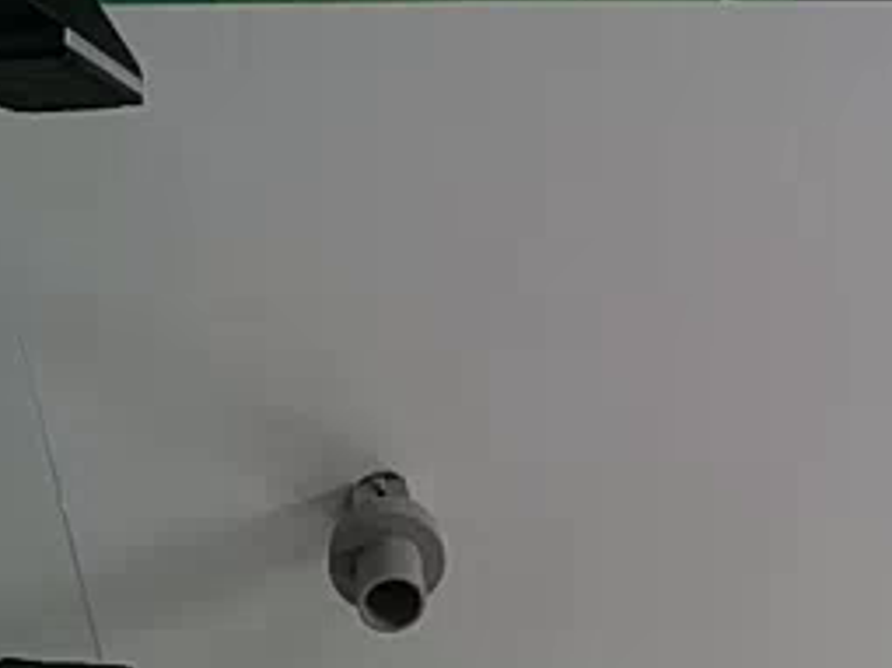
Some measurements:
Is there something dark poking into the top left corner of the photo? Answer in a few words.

Yes, there is.

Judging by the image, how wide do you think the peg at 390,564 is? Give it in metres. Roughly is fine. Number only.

0.06

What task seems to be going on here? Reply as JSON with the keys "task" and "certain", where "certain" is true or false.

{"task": "possibly approaching or picking up the small grey part with a hollow end", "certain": false}

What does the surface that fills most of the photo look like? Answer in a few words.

Plain, smooth and grey

